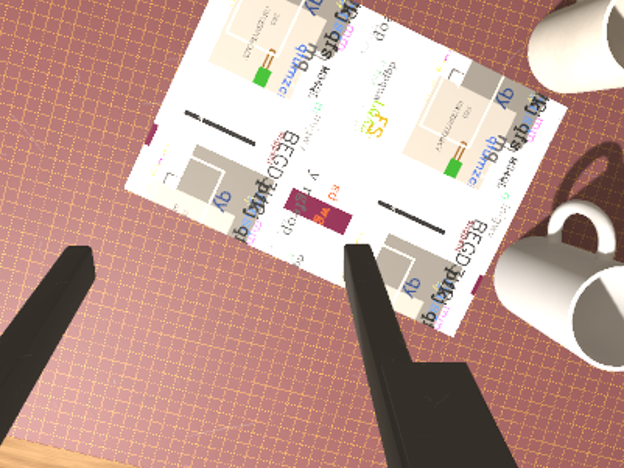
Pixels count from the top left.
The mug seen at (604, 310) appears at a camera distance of 43.0 centimetres.
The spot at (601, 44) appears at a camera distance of 34.7 centimetres.
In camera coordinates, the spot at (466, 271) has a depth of 45.7 centimetres.
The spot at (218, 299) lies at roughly 43.4 centimetres from the camera.
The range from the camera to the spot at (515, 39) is 42.6 centimetres.
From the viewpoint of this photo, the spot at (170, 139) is 40.4 centimetres away.
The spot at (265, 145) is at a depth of 41.5 centimetres.
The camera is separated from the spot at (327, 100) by 41.5 centimetres.
